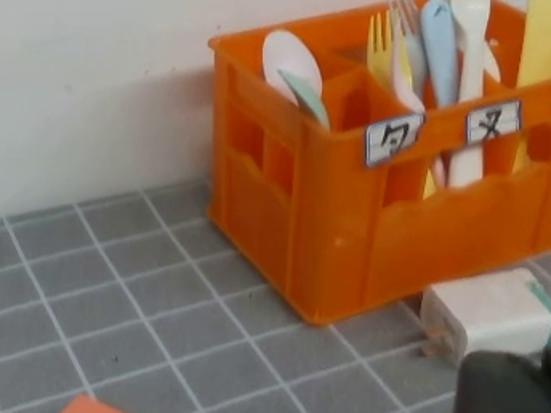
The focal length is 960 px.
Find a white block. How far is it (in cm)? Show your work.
Location: (489, 309)
Opposite edges: (424, 327), (544, 307)
Apparent span = √((544 − 424)² + (327 − 307)²) = 122 px
Physical span ≈ 6.7 cm
Distance from the camera = focal length × physical span / apparent span = 960 × 6.7 / 122 = 52.7 cm
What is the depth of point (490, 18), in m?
0.655
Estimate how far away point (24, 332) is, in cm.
57.2
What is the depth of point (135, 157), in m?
0.693
